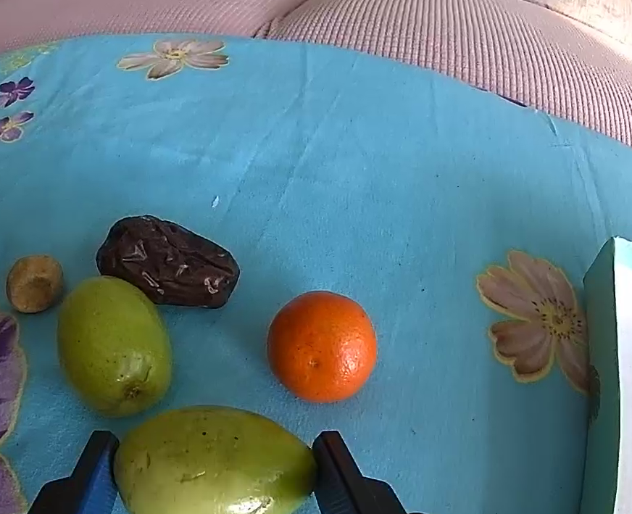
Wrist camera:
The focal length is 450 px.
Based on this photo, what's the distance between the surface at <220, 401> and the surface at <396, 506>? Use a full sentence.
Between the surface at <220, 401> and the surface at <396, 506>, the distance is 7.7 cm.
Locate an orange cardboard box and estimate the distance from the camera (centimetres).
I can't answer that: there isn't an orange cardboard box in the photo.
